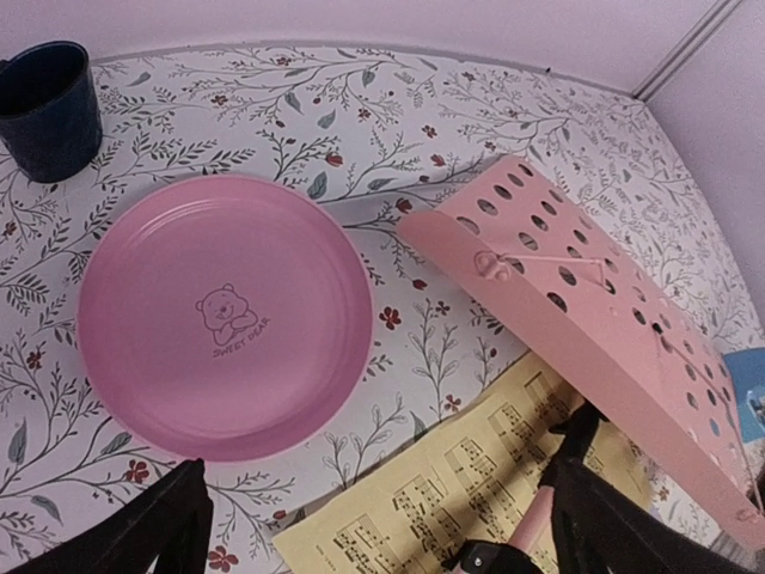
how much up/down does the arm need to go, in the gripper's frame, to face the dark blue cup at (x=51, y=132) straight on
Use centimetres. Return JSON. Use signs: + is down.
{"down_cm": -9.2}
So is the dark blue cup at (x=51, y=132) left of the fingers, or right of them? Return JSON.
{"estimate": "left"}
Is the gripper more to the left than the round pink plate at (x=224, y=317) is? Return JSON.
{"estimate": false}
